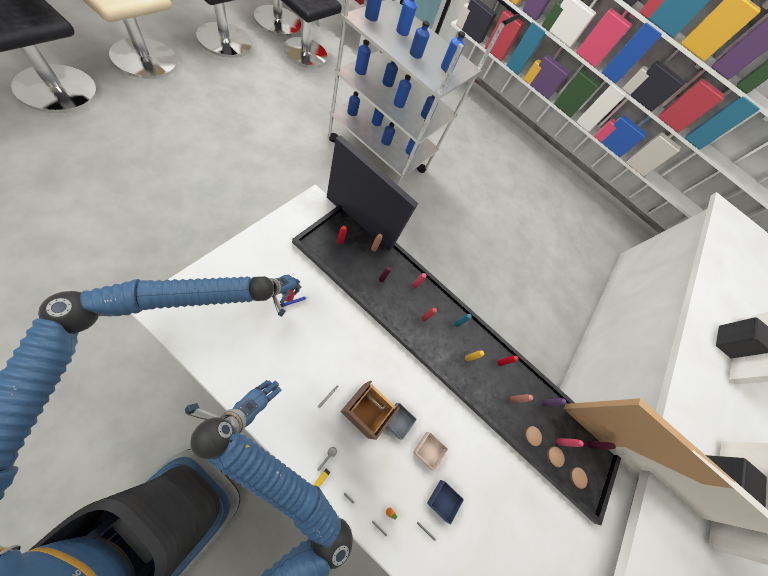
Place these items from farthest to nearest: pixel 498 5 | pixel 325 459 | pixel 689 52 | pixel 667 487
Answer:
pixel 498 5
pixel 689 52
pixel 667 487
pixel 325 459

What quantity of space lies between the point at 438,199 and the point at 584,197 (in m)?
1.923

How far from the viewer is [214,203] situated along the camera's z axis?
2273 millimetres

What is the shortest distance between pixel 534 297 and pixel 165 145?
3.270m

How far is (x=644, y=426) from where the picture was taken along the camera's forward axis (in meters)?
1.212

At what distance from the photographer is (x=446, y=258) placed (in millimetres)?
2656

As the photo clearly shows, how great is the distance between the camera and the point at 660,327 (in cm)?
205.6

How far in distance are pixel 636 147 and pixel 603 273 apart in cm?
129.9

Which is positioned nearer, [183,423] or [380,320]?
[380,320]

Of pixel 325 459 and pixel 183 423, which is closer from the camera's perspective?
pixel 325 459

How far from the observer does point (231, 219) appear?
7.414 feet

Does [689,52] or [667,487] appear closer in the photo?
[667,487]

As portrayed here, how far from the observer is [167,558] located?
87.9 centimetres

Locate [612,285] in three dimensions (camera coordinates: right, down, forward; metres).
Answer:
(2.210, -0.024, 2.968)

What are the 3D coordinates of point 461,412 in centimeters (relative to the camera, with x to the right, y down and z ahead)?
(34.2, 54.9, 135.3)

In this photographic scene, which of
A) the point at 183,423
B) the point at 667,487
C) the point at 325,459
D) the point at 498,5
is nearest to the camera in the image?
the point at 325,459

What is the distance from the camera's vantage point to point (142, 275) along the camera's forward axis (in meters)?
1.947

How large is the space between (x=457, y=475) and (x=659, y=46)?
3.676 m

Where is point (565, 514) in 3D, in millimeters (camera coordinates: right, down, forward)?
(769, 960, 1301)

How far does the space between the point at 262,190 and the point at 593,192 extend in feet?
12.029

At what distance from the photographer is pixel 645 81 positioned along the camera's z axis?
2.541m

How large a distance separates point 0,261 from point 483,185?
3.635 m

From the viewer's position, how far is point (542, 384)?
4.916ft
